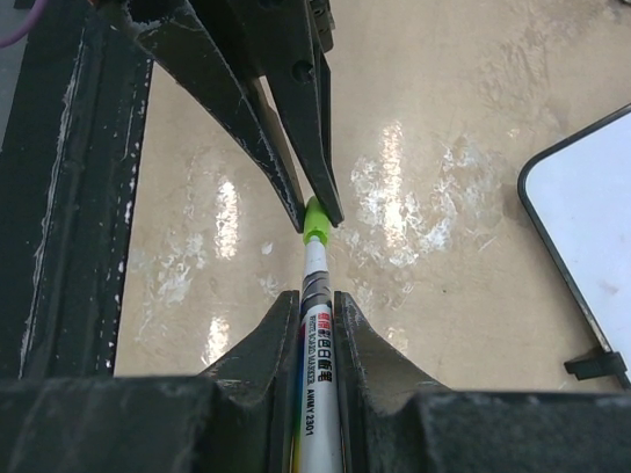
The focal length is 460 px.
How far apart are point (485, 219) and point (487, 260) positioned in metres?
0.03

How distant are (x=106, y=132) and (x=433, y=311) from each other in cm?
29.9

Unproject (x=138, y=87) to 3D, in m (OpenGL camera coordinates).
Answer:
(-0.151, 0.127, -0.393)

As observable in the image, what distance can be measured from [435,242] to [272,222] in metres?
0.13

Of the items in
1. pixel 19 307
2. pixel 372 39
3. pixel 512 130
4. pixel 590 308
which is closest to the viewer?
pixel 590 308

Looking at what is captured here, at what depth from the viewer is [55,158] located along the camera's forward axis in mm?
368

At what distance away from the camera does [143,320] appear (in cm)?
33.9

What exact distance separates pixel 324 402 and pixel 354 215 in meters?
0.27

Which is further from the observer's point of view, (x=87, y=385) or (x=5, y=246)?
(x=5, y=246)

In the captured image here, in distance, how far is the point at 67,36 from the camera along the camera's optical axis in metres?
0.40

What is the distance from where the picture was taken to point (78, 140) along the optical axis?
377mm

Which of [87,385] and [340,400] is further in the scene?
[340,400]

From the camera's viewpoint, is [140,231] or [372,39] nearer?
[140,231]

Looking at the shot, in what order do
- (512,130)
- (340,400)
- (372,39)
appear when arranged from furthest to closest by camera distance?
(372,39)
(512,130)
(340,400)

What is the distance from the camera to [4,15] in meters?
0.41

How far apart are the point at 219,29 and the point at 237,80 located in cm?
1.7

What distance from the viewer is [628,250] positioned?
0.981 feet

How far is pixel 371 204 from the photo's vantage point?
36.2 cm

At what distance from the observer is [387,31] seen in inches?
16.08

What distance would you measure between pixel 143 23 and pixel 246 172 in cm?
23.9

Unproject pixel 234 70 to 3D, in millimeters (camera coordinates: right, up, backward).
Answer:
(-28, 59, -162)

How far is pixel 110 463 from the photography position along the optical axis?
30mm

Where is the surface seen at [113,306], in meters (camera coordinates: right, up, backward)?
(-0.150, -0.052, -0.339)
